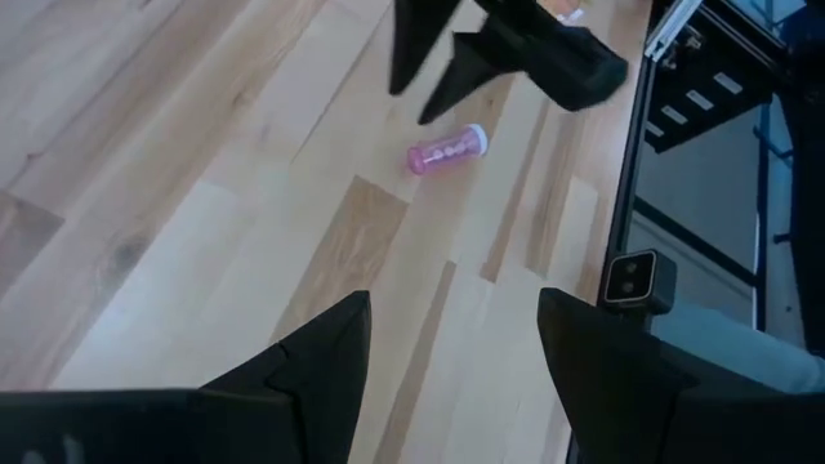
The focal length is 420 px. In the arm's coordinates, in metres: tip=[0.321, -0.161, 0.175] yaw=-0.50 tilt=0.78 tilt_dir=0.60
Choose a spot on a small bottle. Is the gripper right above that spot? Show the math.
Small bottle: at (459, 147)
Spot straight below the gripper: (318, 350)
Offset right in the image ≈ 0.101 m
Offset up in the image ≈ 0.163 m
Image right, in the arm's axes = (cos(yaw), sin(yaw)) = (cos(-0.50), sin(-0.50)) = (0.878, -0.479)
Image up, in the arm's axes = (-sin(yaw), cos(yaw)) = (0.479, 0.878)
Move = offset right × image right + offset up × image up = 0.101 × (0.878, -0.479) + 0.163 × (0.479, 0.878) = (0.167, 0.095) m
Goal = tip + move = (0.321, -0.161) + (0.167, 0.095) = (0.488, -0.066) m
Length of the move = √(0.167² + 0.095²) = 0.192 m
Lined up (within 0.02 m)? 0.192 ≥ 0.02, so no
